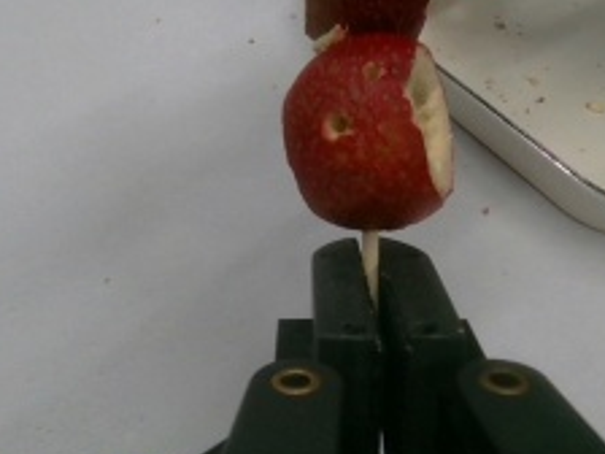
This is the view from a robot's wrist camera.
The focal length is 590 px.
Q1. Camera-to-spot at (376, 4) range?
A1. approximately 0.079 meters

Q2. Give the depth of the thin wooden skewer located at (368, 258) relative to the camera.
A2. approximately 0.088 meters

Q3. Of the spot at (428, 101) and the spot at (71, 63), which is a longer way from the camera?
A3. the spot at (71, 63)

Q4. How far off is the spot at (117, 285) from whoever took this picture?
A4. approximately 0.139 meters

Q5. If I'm looking through this camera, how far away is the spot at (479, 244)?
A5. approximately 0.150 meters

Q6. From the spot at (71, 63), how far is the thin wooden skewer located at (368, 258)?
A6. approximately 0.136 meters

Q7. Determine the distance from the spot at (352, 390) to the spot at (479, 244).
A7. approximately 0.087 meters

Q8. Can you tell how far the spot at (257, 341) is from the camera?
A8. approximately 0.133 meters

